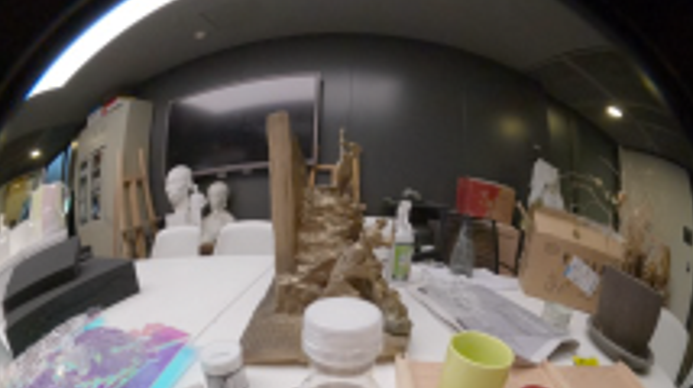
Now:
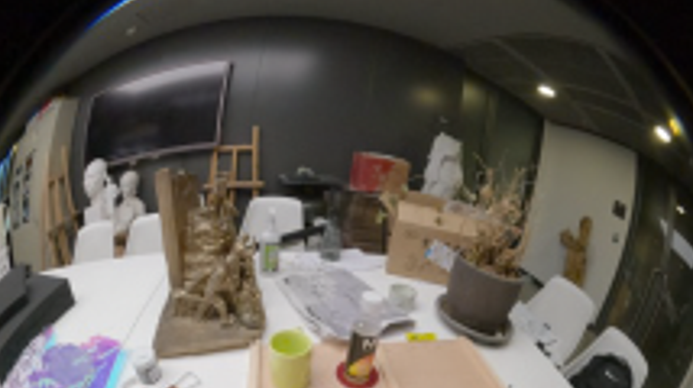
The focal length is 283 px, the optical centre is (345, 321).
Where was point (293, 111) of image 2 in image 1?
[391, 133]
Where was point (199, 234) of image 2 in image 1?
[320, 209]
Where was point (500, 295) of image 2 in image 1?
[652, 313]
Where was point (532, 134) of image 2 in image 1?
[610, 161]
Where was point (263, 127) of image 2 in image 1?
[362, 148]
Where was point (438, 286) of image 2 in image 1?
[578, 311]
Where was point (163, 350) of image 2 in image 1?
[255, 354]
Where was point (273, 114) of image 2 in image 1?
[371, 135]
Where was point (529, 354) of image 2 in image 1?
[663, 382]
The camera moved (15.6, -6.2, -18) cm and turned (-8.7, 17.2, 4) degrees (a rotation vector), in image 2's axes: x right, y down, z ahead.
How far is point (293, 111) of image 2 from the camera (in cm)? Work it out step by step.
Same point in image 1: (391, 133)
Lens distortion: too large to triangulate
Depth ~ 189.1 cm
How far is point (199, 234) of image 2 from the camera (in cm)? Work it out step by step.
Same point in image 1: (320, 209)
Lens distortion: too large to triangulate
Depth ~ 61.9 cm
